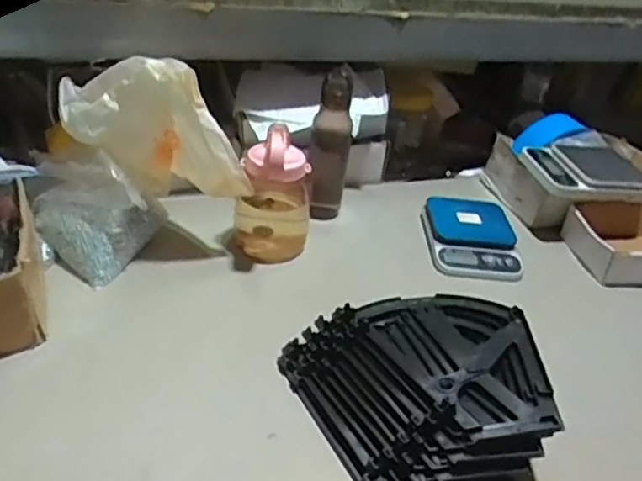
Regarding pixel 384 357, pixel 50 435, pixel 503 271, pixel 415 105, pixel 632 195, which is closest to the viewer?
pixel 50 435

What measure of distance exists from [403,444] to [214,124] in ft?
1.58

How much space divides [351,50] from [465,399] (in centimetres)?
71.0

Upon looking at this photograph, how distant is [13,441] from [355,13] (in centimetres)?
81.9

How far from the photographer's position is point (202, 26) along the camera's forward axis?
3.331ft

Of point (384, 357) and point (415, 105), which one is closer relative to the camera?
point (384, 357)

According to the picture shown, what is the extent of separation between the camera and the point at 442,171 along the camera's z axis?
4.552ft

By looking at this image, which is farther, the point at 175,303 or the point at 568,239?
the point at 568,239

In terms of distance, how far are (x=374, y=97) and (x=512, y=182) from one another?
32.7cm

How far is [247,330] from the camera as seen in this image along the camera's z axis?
32.50 inches

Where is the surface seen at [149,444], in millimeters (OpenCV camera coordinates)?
(-178, 211, 646)

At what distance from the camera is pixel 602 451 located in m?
0.76

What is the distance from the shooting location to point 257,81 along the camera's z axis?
1.19 m

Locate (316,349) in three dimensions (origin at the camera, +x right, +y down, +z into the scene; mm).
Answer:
(-5, 135, 771)

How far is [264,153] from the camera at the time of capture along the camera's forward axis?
91.6cm

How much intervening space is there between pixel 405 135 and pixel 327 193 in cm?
35.5

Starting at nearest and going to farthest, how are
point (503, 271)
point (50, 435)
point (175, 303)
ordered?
point (50, 435) < point (175, 303) < point (503, 271)

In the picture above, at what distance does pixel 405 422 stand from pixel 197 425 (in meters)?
0.23

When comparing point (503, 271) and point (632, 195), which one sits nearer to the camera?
point (503, 271)

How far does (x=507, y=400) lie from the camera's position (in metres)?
0.66

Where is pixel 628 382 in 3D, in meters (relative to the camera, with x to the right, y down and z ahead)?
(0.412, 0.190, 0.834)

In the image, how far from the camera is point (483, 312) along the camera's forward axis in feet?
2.62

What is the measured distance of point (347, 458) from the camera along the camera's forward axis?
2.186ft
